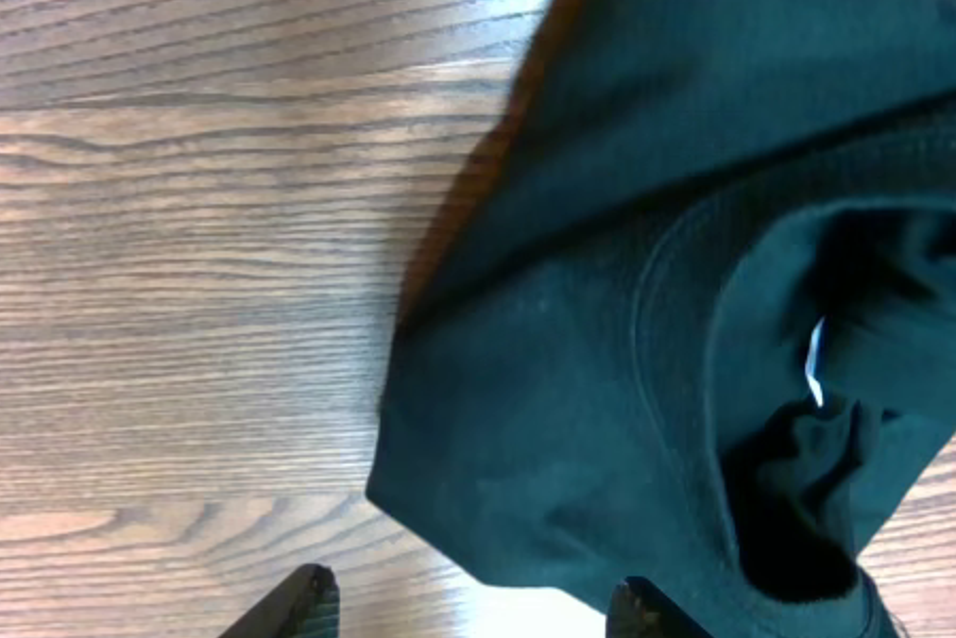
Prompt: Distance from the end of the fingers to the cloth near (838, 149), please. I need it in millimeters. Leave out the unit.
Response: 165

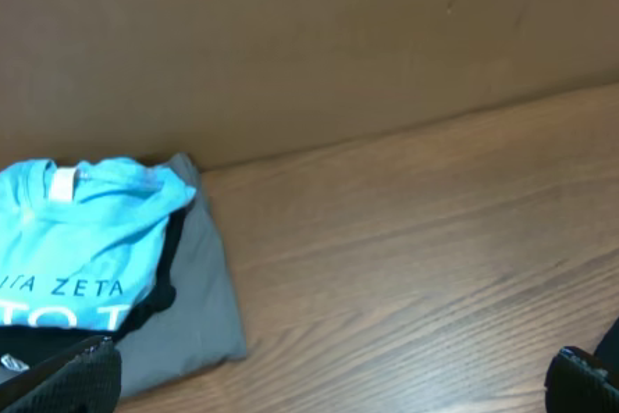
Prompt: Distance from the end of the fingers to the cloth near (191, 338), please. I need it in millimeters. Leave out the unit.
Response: 401

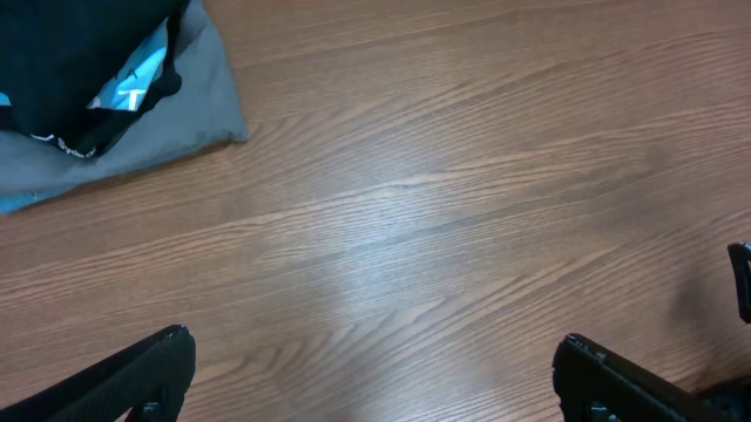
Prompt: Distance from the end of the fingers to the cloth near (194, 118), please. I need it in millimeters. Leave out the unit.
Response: 435

